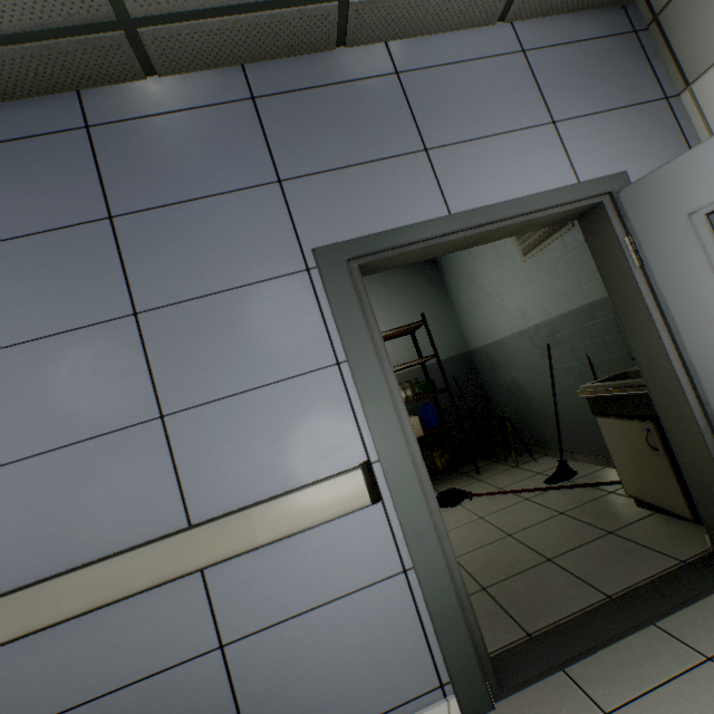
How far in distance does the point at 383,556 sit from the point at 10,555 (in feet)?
4.97

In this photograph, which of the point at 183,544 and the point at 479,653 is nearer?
the point at 183,544

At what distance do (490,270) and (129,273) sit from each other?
13.4 feet

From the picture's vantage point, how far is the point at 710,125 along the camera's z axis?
212 cm

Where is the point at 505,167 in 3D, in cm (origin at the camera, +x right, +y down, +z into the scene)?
(83, -105, 199)

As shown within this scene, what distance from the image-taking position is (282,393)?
165 centimetres

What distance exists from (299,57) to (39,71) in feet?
4.02

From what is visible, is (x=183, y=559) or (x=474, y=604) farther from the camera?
(x=474, y=604)

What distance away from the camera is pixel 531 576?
2.31 meters

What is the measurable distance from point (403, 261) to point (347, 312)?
1.62ft

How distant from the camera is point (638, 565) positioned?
2098mm

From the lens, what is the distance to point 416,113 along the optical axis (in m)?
1.98

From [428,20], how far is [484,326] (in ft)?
12.2

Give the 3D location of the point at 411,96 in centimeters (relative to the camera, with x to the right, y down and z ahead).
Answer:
(30, -145, 199)

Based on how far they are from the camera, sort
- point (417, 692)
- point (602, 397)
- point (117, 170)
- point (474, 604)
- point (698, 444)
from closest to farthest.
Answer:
point (417, 692)
point (117, 170)
point (698, 444)
point (474, 604)
point (602, 397)

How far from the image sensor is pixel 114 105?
69.8 inches

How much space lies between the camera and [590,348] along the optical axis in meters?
3.41

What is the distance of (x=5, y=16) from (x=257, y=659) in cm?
278

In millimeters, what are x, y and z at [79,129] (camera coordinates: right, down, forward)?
(-1345, -1101, 1731)

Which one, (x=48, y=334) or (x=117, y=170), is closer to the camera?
(x=48, y=334)

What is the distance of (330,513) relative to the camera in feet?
5.06

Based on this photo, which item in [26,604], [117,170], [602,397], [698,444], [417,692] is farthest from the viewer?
[602,397]

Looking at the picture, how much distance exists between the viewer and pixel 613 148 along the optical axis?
6.88 ft
